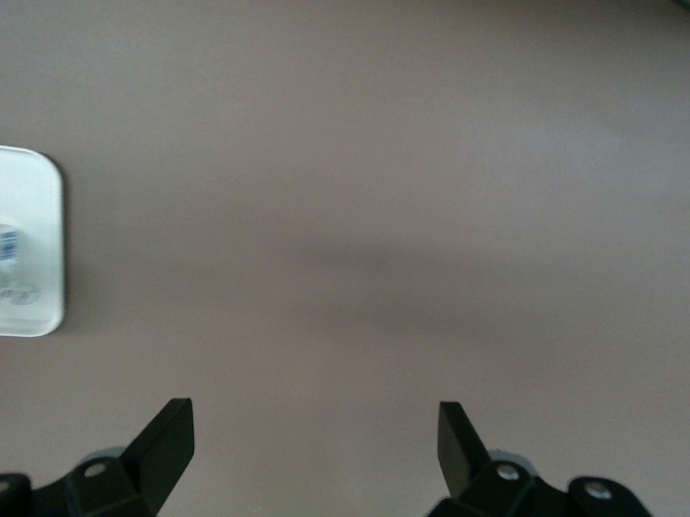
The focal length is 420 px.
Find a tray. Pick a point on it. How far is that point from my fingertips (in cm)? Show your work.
Where the fingertips would meet: pixel (320, 411), depth ≈ 16.4 cm
Tray: pixel (33, 247), depth ≈ 48.0 cm
Forward = object depth - fingertip depth = 48.0 - 16.4 = 31.6 cm
Right of the fingertips ≈ -35.4 cm
Down from the fingertips ≈ -7.5 cm
Straight-line distance = sqrt(forward^2 + right^2 + down^2) = sqrt(31.6^2 + (-35.4)^2 + (-7.5)^2) = 48.0 cm
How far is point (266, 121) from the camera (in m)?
0.490
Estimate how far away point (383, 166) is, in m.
0.526
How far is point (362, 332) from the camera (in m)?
0.578
